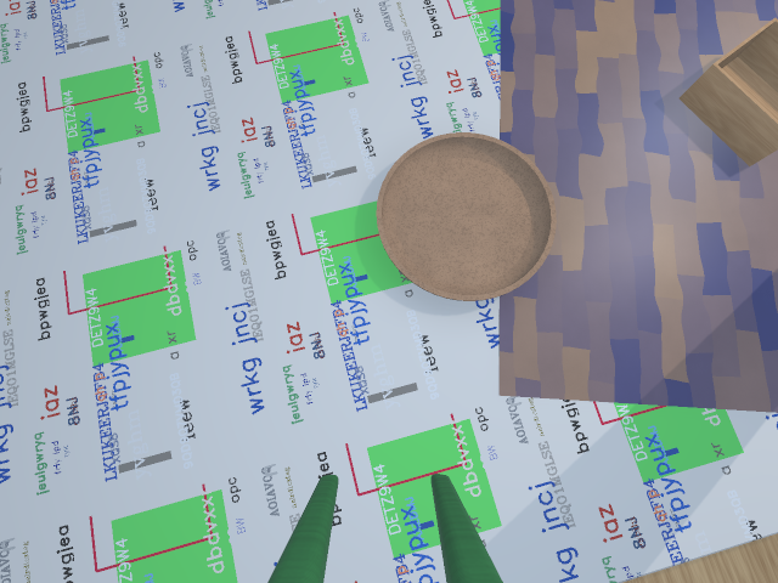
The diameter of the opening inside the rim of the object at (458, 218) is 145 mm.
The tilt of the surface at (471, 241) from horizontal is 0 degrees.
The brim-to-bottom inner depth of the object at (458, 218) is 15 mm.
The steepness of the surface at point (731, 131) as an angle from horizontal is 90 degrees.
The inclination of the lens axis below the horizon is 77 degrees.
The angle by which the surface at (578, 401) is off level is 3 degrees.
